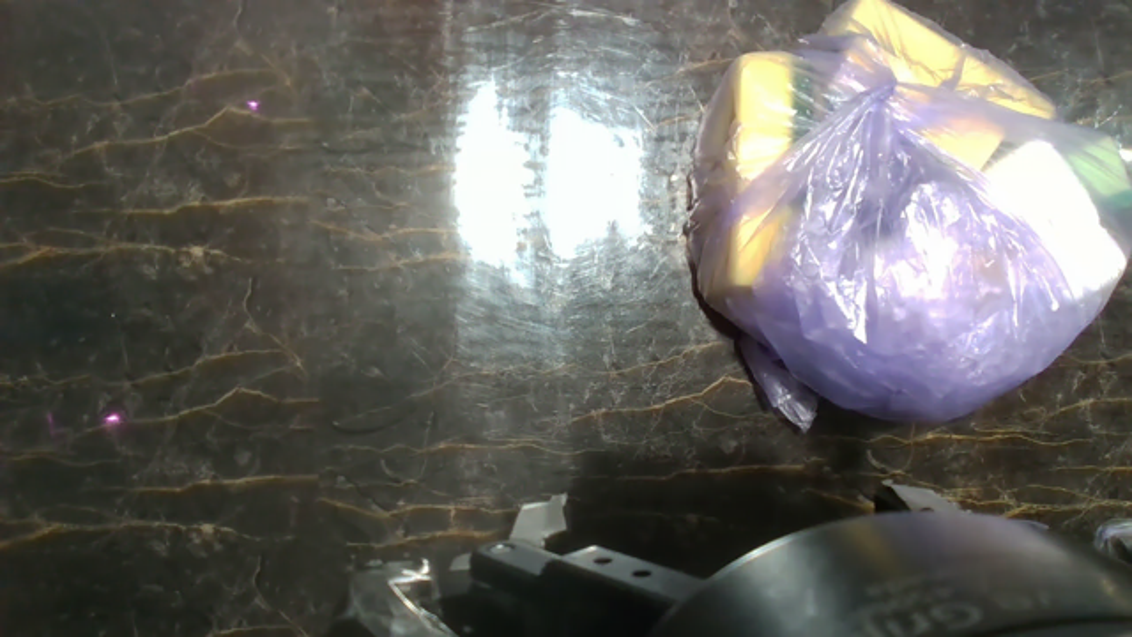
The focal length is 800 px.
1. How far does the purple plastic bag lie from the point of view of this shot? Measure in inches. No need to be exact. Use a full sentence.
From where the picture was taken, the purple plastic bag is about 12 inches away.
